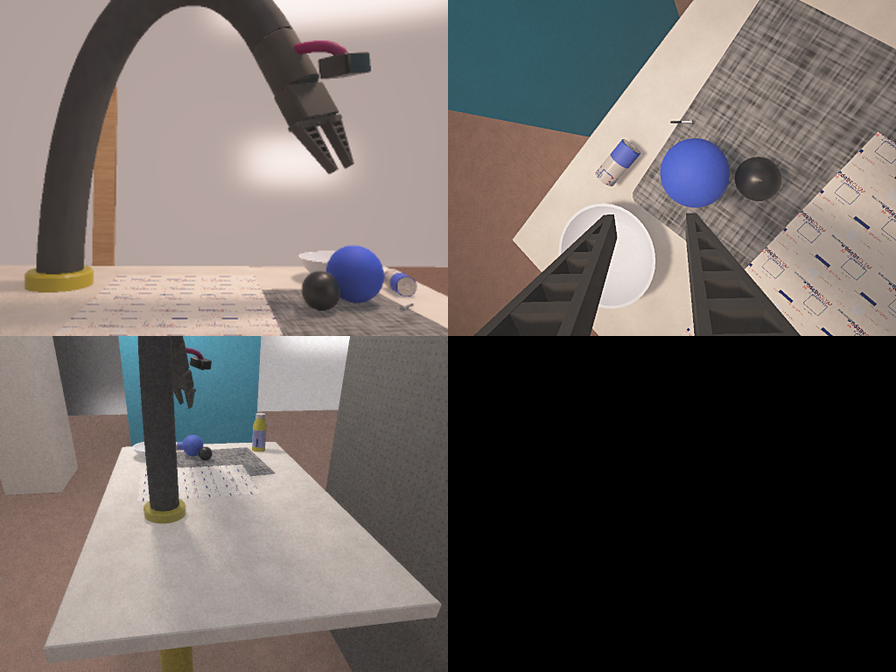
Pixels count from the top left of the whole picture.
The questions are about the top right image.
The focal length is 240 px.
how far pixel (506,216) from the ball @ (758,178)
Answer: 1427 millimetres.
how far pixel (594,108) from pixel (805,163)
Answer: 773 millimetres.
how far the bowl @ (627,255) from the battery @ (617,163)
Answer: 110 millimetres.
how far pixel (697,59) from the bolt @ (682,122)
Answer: 70 millimetres.
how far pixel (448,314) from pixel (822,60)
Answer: 2036 millimetres.
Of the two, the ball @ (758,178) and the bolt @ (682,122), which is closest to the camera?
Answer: The ball.
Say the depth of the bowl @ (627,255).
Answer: 280 millimetres.
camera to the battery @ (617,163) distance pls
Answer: 257 millimetres.
